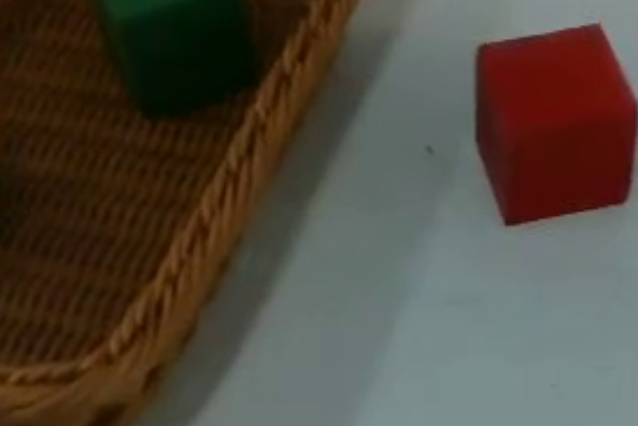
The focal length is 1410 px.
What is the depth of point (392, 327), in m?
0.512
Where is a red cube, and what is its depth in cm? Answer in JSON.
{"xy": [557, 122], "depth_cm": 50.5}
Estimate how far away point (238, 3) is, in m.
0.551
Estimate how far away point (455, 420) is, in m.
0.484
